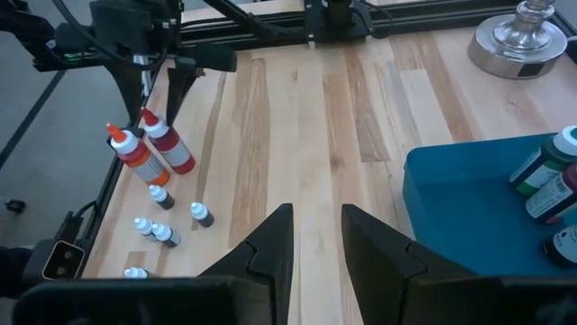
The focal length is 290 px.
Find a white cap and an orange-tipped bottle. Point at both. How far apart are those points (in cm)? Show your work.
White cap: pixel (199, 210), depth ≈ 35.2 cm
Orange-tipped bottle: pixel (132, 152), depth ≈ 36.0 cm
Gap in the image plane ≈ 11.1 cm
Depth gap = 36.0 - 35.2 = 0.8 cm
Straight-line distance = sqrt(gap in the image plane^2 + depth gap^2) = sqrt(11.1^2 + 0.8^2) = 11.1 cm
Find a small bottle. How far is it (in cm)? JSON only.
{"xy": [554, 156], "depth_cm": 29.4}
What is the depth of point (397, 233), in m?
0.079
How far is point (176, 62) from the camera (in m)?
0.323
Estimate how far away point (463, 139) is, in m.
0.409
